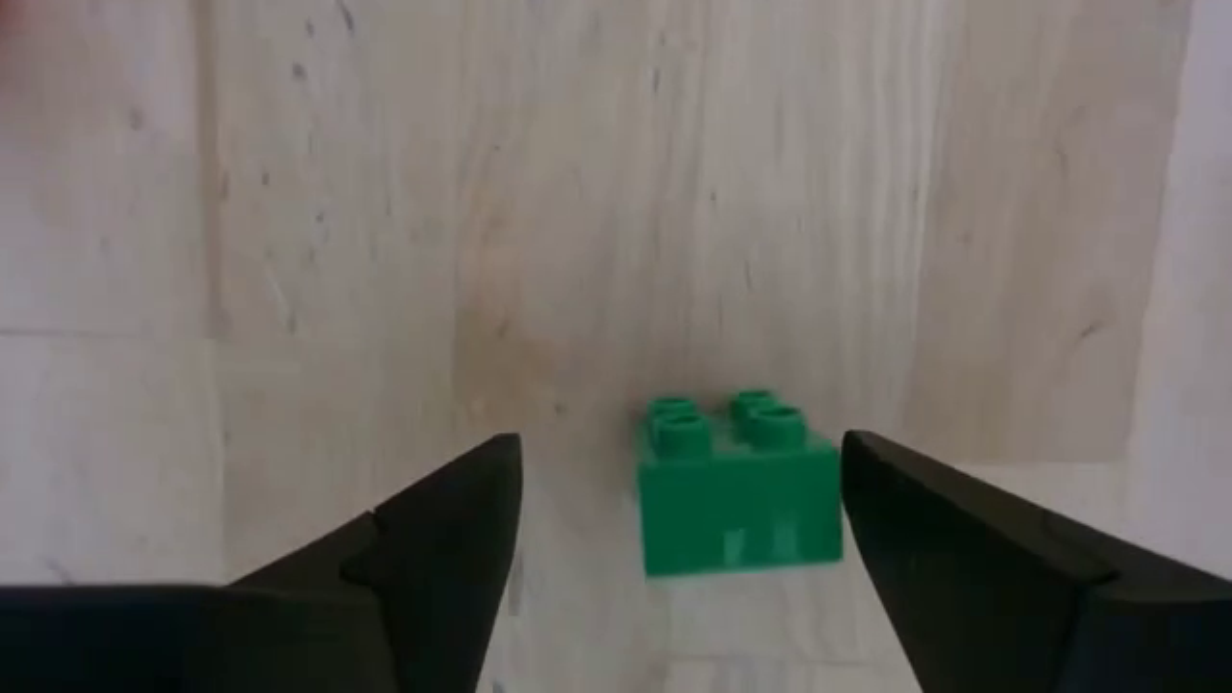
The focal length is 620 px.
The estimated depth of the small green brick from the camera is 9.7 cm.
The breadth of the small green brick is about 3.1 cm.
